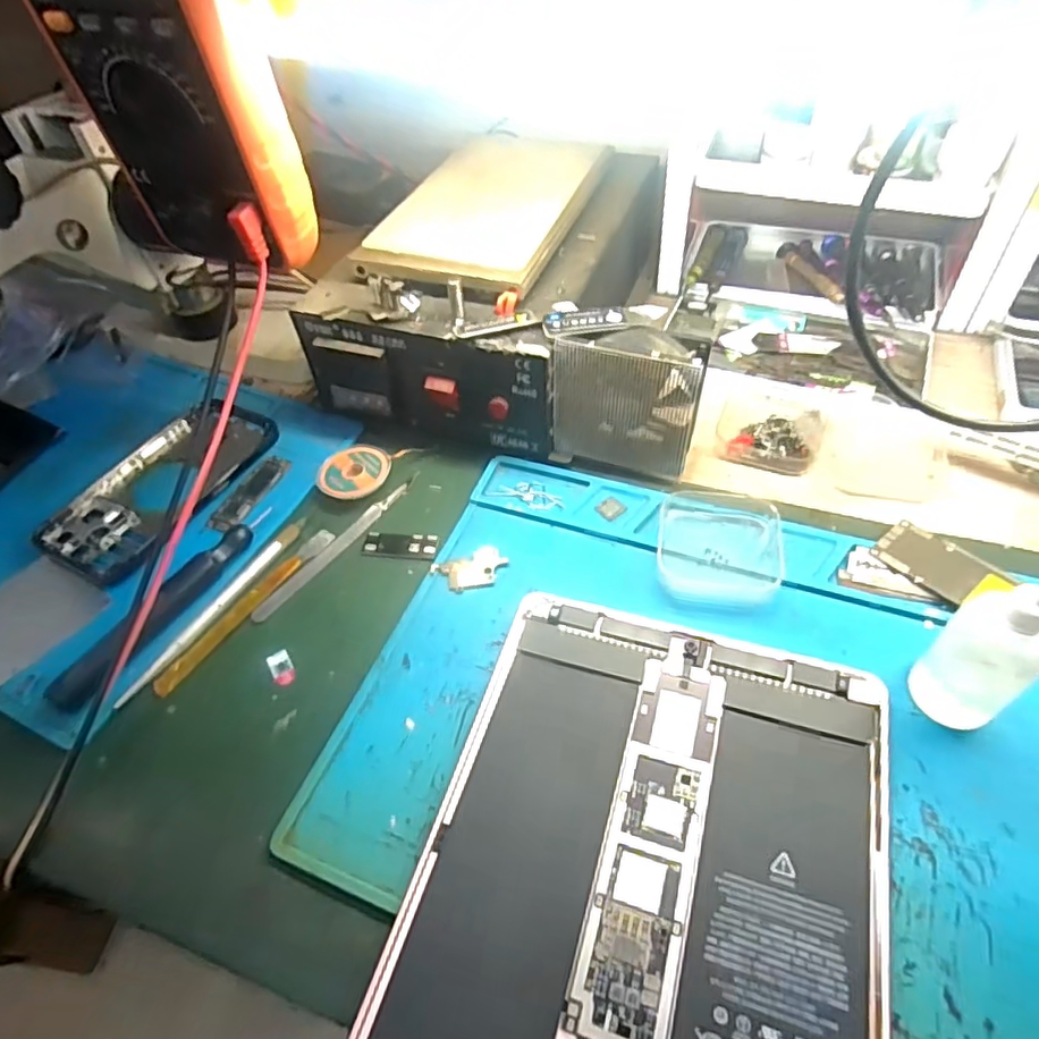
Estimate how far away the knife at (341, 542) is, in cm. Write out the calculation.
Opposite edges: (252, 620), (412, 482)
Physical span across the view ≈ 12.4 cm
Span in the image = √((412 − 252)² + (620 − 482)²) = 211 px
Focal length ≈ 660 px
Depth = focal length × physical span ÷ span in the image = 660 × 12.4 ÷ 211 = 38.8 cm
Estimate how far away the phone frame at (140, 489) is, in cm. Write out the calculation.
Opposite edges: (66, 566), (253, 413)
Physical span across the view ≈ 15.4 cm
Span in the image = √((253 − 66)² + (566 − 413)²) = 242 px
Depth = focal length × physical span ÷ span in the image = 660 × 15.4 ÷ 242 = 42.0 cm
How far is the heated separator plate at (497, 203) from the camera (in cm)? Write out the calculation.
Opposite edges: (351, 259), (612, 150)
Physical span across the view ≈ 18.6 cm
Span in the image = √((612 − 351)² + (259 − 150)²) = 283 px
Depth = focal length × physical span ÷ span in the image = 660 × 18.6 ÷ 283 = 43.4 cm
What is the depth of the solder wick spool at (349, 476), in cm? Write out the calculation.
Opposite edges: (316, 486), (392, 459)
Physical span across the view ≈ 5.1 cm
Span in the image = √((392 − 316)² + (486 − 459)²) = 81 px
Depth = focal length × physical span ÷ span in the image = 660 × 5.1 ÷ 81 = 41.6 cm
